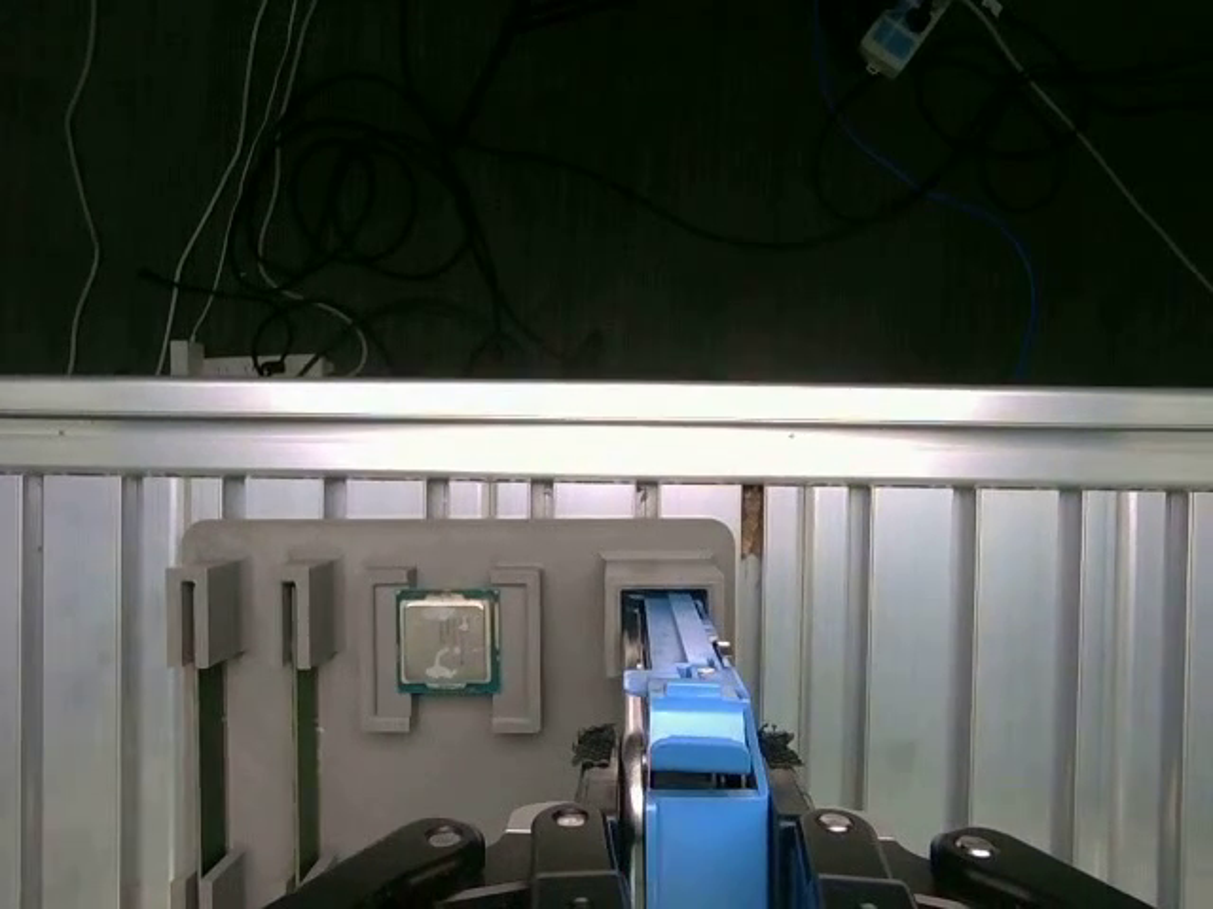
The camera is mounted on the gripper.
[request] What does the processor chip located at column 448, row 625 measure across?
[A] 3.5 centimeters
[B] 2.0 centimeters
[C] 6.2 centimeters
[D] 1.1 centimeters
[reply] A
